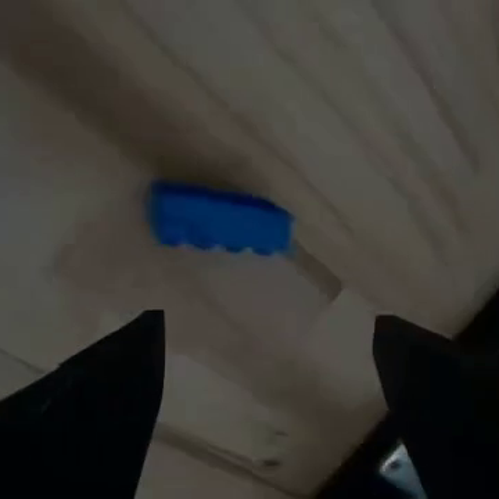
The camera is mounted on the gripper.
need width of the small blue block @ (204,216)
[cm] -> Around 2.6 cm
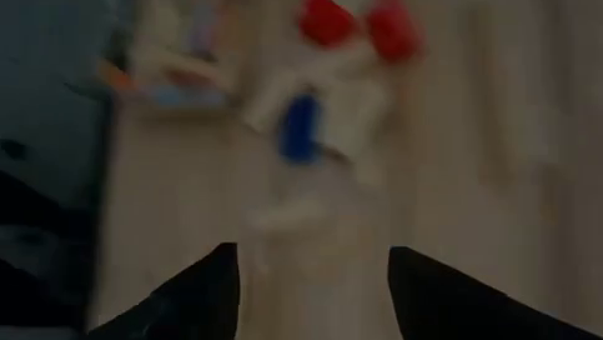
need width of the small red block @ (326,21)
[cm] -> Around 5.9 cm
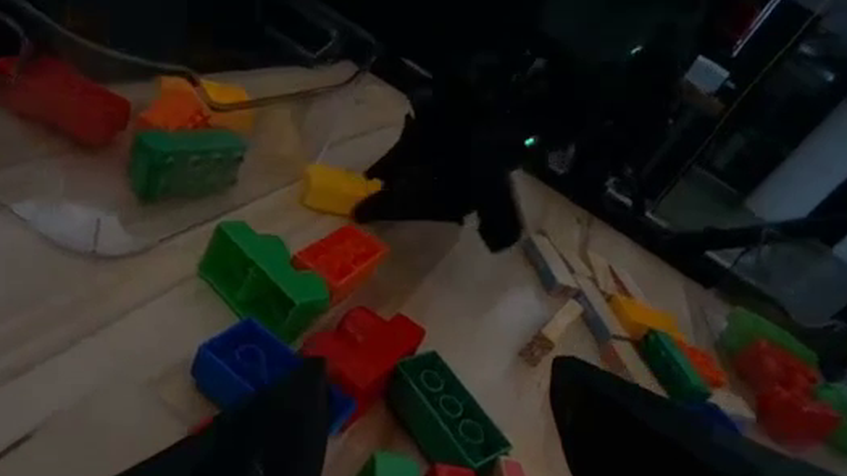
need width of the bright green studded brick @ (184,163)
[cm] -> Around 3.9 cm
